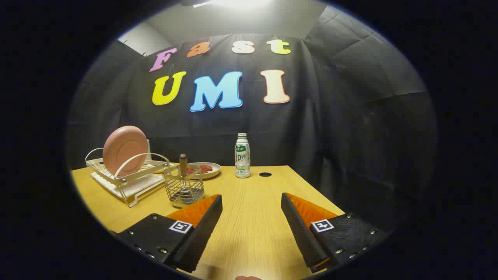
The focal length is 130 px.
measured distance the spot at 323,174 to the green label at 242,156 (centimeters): 57.0
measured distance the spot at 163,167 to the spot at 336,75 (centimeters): 102.1
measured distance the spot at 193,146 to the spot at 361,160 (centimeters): 94.1
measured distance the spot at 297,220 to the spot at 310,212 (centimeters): 1.8
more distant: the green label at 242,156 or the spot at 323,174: spot at 323,174
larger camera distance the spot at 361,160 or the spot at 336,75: spot at 336,75
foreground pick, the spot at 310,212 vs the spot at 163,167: spot at 310,212
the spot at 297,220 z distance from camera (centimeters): 8.4
